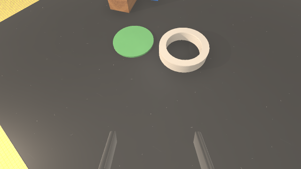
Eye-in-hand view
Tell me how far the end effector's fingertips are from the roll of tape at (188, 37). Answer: 30 cm in a straight line.
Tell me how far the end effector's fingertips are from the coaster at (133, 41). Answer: 29 cm in a straight line.
